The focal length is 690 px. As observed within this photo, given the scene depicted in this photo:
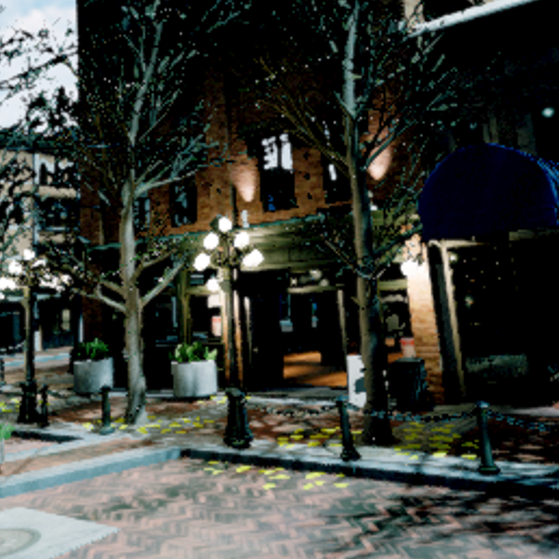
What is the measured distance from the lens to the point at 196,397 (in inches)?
667

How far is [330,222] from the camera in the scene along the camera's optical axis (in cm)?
1536

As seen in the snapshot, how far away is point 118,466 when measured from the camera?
11548mm

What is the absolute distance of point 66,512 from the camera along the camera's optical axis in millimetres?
9624

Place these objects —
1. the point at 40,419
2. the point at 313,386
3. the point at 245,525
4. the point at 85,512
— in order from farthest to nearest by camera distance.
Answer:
the point at 313,386 > the point at 40,419 > the point at 85,512 > the point at 245,525

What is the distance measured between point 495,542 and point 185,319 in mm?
11786

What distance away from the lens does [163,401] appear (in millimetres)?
17514

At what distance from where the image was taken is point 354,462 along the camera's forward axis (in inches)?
410

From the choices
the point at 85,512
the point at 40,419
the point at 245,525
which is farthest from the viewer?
the point at 40,419

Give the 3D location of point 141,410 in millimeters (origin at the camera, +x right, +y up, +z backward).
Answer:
(-2768, -2439, -14635)

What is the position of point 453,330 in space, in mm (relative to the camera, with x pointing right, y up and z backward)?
(3418, -851, -14286)

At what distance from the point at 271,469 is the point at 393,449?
1.80 meters

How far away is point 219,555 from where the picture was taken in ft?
25.5

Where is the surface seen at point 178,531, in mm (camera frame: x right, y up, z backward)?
(-1153, -2712, -8575)

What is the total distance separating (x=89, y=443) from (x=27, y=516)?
3651 mm

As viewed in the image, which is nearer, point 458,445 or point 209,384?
point 458,445

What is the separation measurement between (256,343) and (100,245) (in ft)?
18.6

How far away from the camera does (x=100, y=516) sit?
9333mm

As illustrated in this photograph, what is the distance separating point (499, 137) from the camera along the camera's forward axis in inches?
529

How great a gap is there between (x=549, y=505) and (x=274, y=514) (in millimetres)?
3112

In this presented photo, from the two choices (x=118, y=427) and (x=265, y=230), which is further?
(x=265, y=230)

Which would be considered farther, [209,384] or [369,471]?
[209,384]

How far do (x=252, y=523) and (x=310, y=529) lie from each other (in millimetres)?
740
